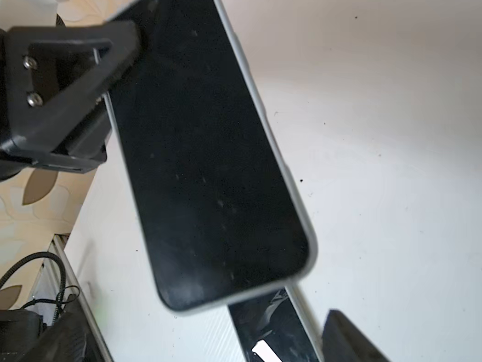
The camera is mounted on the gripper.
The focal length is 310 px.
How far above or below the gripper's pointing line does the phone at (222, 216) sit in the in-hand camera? up by 0.6 centimeters
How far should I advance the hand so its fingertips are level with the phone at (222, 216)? 4.4 centimeters
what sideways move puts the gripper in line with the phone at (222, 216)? right by 1.1 centimeters
